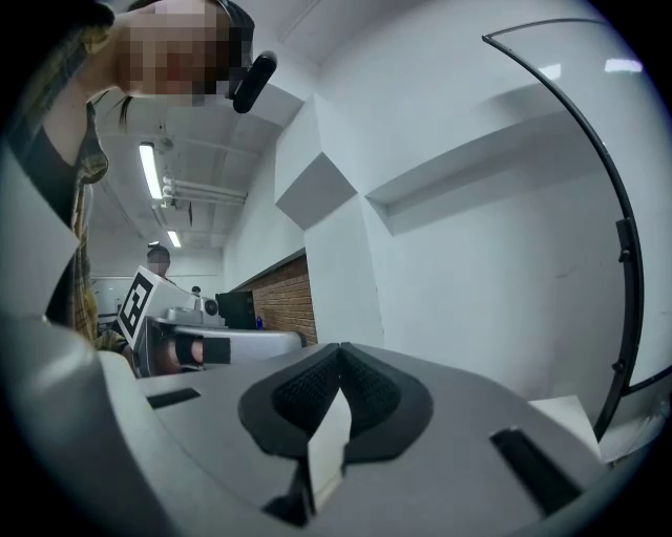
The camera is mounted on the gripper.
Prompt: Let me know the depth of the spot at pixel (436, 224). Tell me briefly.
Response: That's 51.2cm.

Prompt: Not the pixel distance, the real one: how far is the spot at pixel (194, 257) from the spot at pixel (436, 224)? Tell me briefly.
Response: approx 500.0cm

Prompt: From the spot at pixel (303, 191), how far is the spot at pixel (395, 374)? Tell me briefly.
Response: roughly 67.4cm

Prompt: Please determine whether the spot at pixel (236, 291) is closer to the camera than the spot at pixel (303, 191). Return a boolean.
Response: False

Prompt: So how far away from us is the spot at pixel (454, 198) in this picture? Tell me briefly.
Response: 45.7cm from the camera.

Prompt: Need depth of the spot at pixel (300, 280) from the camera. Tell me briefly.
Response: Maybe 116.5cm.

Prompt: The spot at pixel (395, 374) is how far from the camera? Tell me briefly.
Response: About 6.6cm.

